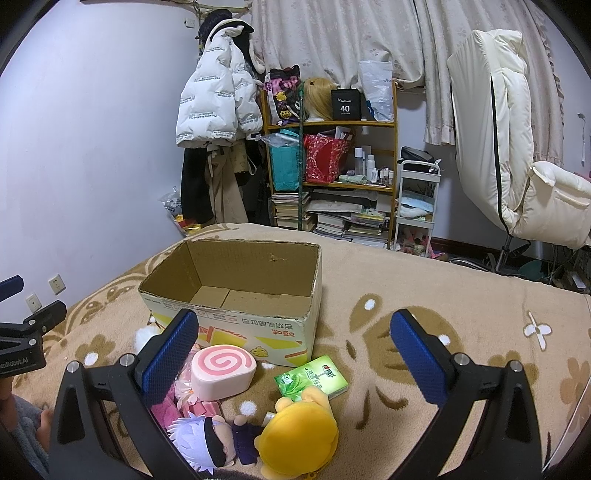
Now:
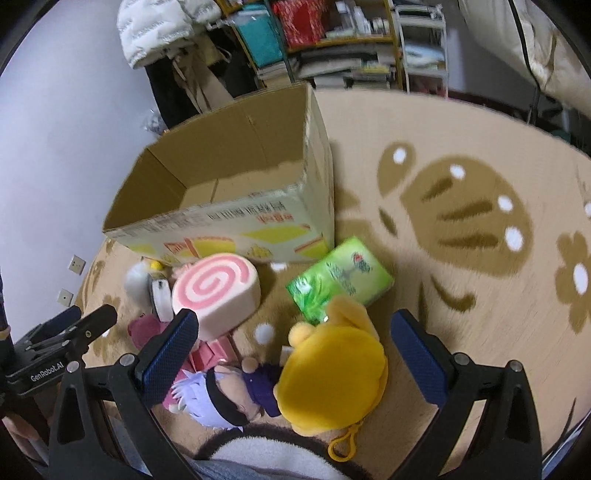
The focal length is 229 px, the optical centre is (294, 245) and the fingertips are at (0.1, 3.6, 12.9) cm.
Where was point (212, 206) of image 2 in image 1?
[248, 315]
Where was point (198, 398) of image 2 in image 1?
[195, 433]
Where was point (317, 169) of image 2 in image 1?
[314, 308]
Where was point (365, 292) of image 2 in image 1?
[329, 389]
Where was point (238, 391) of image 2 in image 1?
[227, 436]
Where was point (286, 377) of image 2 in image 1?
[271, 428]
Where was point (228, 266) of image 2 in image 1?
[238, 354]
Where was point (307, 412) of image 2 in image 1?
[281, 456]
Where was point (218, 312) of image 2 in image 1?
[224, 382]
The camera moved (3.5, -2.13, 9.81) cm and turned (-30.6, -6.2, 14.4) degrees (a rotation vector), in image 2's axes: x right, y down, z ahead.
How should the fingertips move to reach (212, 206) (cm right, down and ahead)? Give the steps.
In image 1: (248, 315)
Lens distortion: small
Corrected for the turn = (248, 315) rotated by (30.6, 6.2, -14.4) degrees = (277, 197)
Parallax in x = 277 - 212 = 65 px
Pixels from centre = 277 - 294 = -17 px
Depth = (focal length * move right - pixels from centre * move ahead) / parallax = (229 * 3.5 - (-17) * 9.81) / 65 = (801.5 - (-166.77)) / 65 = 968.27 / 65 = 14.9 cm
Right of the camera: about -5.7 cm
Down from the camera: about -2.6 cm
From the fingertips = (right, down, depth) - fingertips = (-5.7, -2.6, 14.9) - (0.1, 3.6, 12.9) = (-5.8, -6.2, 2.0) cm
Would closing now pinch that exact spot? no
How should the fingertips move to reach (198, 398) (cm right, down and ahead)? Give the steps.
In image 1: (195, 433)
Lens distortion: too large to triangulate
Estimated depth: about 14.0 cm
Right of the camera: about -7.6 cm
Down from the camera: about 12.2 cm
From the fingertips = (right, down, depth) - fingertips = (-7.6, 12.2, 14.0) - (0.1, 3.6, 12.9) = (-7.7, 8.6, 1.1) cm
Would closing now pinch that exact spot? no
